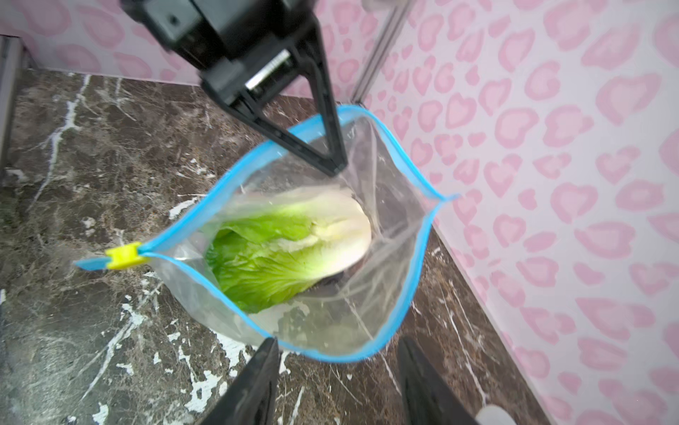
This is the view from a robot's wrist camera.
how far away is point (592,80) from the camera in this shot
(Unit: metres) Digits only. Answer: 0.377
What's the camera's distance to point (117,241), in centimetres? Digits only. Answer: 31.7
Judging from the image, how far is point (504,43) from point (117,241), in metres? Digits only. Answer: 0.721
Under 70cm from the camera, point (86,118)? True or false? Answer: true
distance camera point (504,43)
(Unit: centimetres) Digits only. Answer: 46.3
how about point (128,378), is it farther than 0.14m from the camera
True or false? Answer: true
